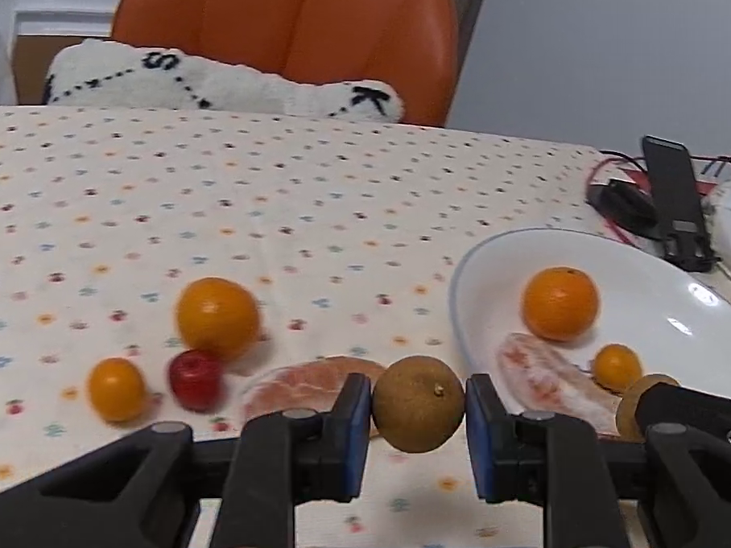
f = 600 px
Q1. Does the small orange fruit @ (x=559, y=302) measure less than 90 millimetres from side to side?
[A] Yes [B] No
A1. [A] Yes

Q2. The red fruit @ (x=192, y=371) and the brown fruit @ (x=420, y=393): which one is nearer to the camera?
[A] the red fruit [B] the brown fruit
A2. [B] the brown fruit

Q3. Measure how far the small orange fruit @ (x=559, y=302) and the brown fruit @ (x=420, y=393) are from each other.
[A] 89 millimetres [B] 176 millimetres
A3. [B] 176 millimetres

